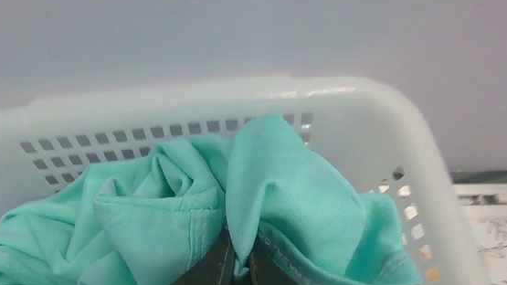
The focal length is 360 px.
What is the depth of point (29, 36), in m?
0.18
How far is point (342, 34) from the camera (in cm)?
17.3
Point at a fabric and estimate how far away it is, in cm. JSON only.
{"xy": [133, 223], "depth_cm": 16.9}
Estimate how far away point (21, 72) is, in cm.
20.0
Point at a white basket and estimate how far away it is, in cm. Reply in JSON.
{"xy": [22, 153], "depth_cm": 20.0}
